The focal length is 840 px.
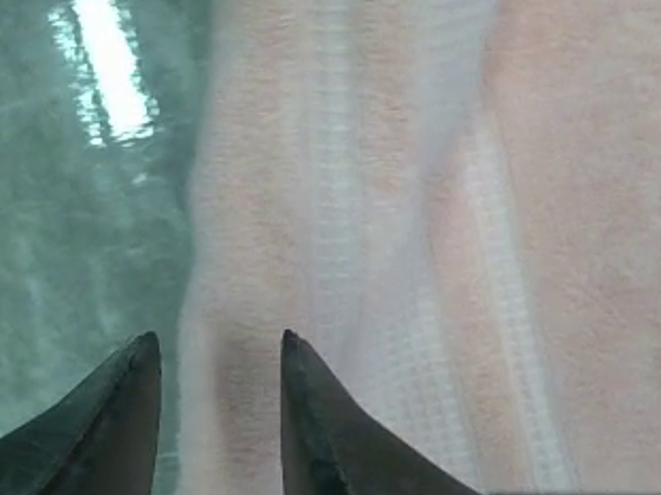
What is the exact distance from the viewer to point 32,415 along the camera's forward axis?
0.223 meters

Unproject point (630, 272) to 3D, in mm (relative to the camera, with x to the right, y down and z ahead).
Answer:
(73, 6, 213)

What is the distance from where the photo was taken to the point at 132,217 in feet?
0.702

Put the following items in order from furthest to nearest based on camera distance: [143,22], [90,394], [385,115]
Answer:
[143,22] > [385,115] > [90,394]

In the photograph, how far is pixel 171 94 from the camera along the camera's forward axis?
0.686 ft

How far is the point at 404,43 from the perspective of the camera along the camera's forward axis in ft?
0.539

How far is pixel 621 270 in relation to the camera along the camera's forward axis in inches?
8.38

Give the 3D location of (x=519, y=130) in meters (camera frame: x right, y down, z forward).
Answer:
(0.045, -0.028, 0.208)

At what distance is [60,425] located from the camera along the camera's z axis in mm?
97

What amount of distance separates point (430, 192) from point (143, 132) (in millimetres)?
74

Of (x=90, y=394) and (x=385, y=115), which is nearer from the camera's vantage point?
(x=90, y=394)

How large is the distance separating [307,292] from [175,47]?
7.8 cm

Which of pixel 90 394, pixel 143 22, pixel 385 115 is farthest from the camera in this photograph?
pixel 143 22

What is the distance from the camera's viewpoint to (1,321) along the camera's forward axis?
0.717 feet

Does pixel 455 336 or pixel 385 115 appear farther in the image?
pixel 455 336

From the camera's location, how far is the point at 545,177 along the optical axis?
0.688ft

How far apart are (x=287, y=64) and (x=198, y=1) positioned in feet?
0.190

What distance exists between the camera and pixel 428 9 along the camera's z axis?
16.6 cm

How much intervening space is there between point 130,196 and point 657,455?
15.0 cm

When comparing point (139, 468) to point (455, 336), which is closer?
point (139, 468)

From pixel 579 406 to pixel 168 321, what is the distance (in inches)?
4.24

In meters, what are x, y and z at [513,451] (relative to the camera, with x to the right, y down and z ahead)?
(0.047, 0.053, 0.221)

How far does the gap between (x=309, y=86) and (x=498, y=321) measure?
0.087 metres
